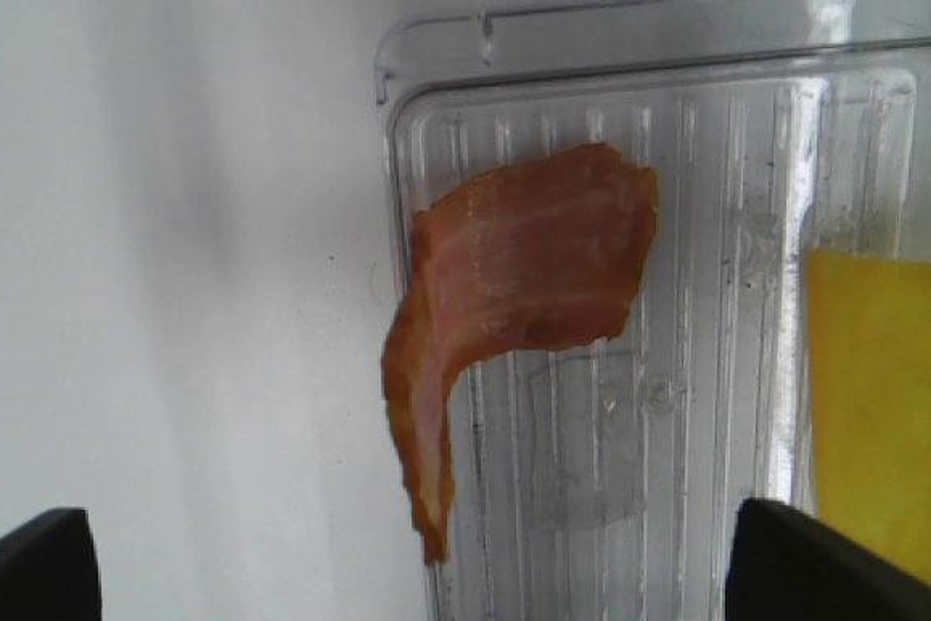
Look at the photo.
Right now, the bacon is 10 centimeters from the gripper tips.
